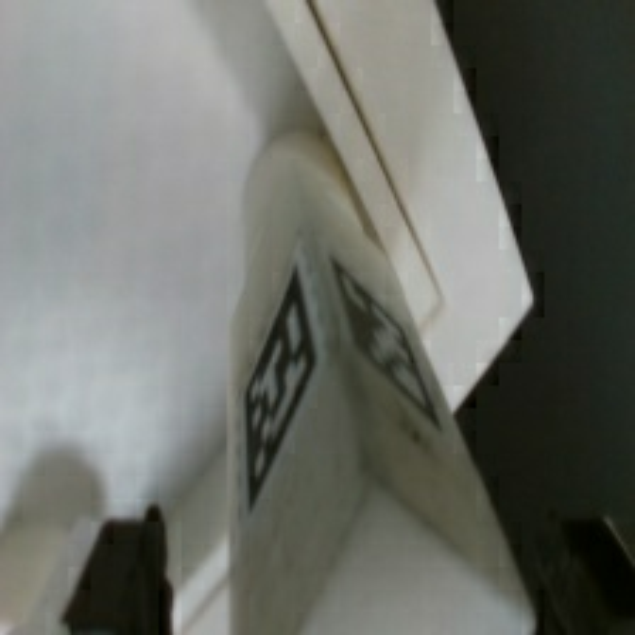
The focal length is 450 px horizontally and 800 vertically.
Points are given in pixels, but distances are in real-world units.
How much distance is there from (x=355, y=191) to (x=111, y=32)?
6.6 centimetres

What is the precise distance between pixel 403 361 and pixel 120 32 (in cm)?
8.7

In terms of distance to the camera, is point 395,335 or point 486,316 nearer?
point 395,335

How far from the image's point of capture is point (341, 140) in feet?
0.349

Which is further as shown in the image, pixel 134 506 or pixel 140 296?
pixel 134 506

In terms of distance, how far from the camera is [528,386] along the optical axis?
0.579 ft

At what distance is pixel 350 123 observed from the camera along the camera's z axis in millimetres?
105

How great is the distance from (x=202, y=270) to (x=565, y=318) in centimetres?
13.3

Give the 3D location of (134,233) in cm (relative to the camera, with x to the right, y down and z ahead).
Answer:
(-5.4, -1.3, 13.0)

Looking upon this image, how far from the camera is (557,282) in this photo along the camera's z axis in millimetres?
165

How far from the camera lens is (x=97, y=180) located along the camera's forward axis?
0.407 feet

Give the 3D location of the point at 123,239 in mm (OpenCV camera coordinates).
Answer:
(-57, -12, 130)

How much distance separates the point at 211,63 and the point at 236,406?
0.186ft

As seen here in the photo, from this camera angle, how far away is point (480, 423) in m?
0.177

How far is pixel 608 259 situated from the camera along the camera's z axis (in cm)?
16.7

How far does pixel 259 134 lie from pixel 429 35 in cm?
5.0

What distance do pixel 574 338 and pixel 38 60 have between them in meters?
0.184

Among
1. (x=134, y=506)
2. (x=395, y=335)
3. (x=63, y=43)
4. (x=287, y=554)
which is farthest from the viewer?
(x=134, y=506)

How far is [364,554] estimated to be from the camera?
0.053 metres

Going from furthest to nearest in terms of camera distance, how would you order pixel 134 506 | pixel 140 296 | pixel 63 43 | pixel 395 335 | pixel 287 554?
pixel 134 506 > pixel 140 296 > pixel 63 43 > pixel 395 335 > pixel 287 554

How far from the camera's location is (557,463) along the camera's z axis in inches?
7.54

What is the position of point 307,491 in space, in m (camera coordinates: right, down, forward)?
(-0.002, 0.014, 0.062)

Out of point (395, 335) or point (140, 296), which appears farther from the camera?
point (140, 296)
